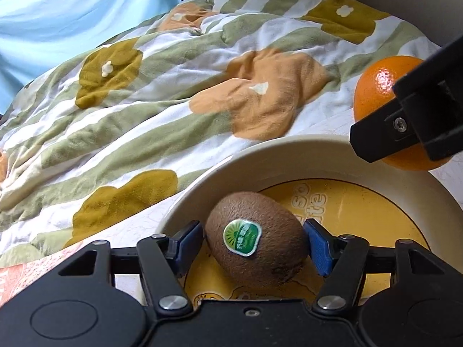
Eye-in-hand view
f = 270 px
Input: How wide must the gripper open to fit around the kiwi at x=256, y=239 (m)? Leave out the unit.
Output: 0.056
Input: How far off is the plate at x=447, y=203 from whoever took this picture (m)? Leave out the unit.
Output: 0.129
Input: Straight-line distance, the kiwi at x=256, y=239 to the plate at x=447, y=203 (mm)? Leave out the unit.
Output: 116
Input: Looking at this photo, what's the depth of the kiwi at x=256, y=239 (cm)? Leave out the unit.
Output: 12.4
